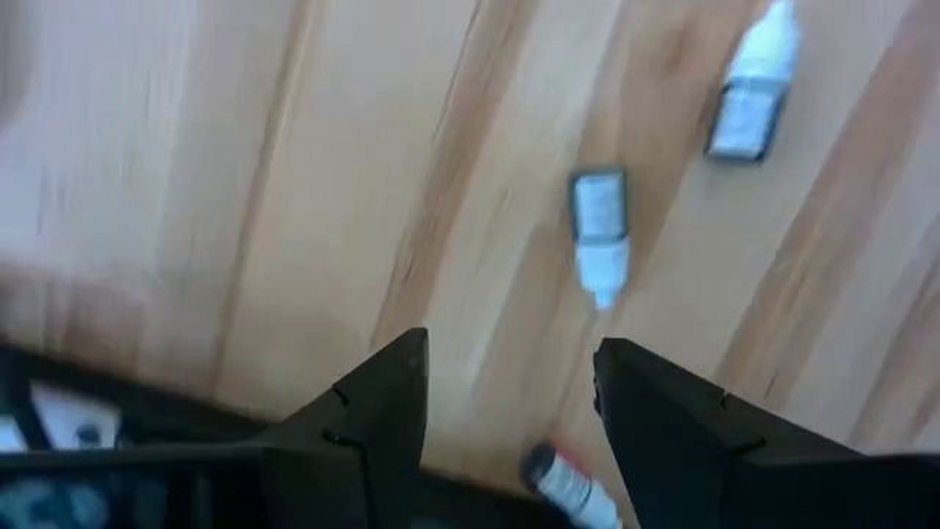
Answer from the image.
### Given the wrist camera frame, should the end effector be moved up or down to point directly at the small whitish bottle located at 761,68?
Up, in its own frame.

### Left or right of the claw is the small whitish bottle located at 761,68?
Right, judging by the image.

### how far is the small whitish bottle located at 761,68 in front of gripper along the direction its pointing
2.4 in ahead.

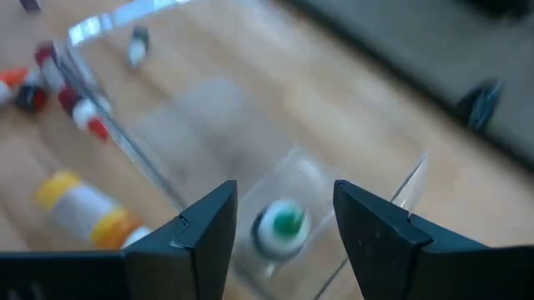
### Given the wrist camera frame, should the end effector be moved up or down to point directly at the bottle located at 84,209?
Down, in its own frame.

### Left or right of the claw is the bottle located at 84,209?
Left, judging by the image.

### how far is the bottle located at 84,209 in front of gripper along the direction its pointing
3.1 in ahead.

